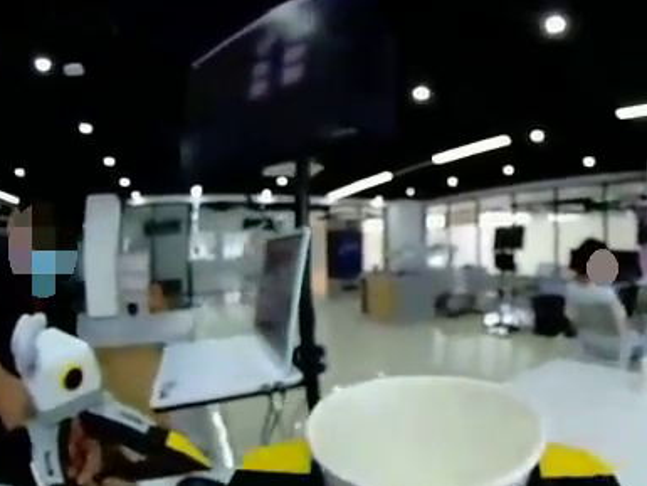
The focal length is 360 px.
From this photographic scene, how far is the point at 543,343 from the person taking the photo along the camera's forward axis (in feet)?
13.260

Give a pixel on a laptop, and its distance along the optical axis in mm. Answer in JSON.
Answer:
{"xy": [279, 291], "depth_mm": 777}

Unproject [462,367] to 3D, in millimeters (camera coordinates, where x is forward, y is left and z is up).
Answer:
(3536, -1496, -1367)

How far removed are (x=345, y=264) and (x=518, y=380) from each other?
6.475 meters

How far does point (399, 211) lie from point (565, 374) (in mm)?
6042

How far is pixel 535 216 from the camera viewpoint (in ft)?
19.029

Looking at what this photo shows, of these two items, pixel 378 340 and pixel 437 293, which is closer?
pixel 378 340

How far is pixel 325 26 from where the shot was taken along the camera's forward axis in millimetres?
601

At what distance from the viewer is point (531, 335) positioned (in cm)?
452.5

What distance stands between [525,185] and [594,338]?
4.588 metres

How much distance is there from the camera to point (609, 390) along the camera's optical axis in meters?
0.673

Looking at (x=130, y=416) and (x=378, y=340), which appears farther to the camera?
(x=378, y=340)

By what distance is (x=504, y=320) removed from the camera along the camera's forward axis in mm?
5216

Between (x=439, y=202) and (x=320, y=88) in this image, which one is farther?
(x=439, y=202)

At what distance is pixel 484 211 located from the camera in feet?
20.413

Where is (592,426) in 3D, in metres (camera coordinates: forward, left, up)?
(0.523, -0.549, -0.387)

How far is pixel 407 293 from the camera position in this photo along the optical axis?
5.966 m

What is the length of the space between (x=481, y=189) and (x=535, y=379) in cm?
599.7
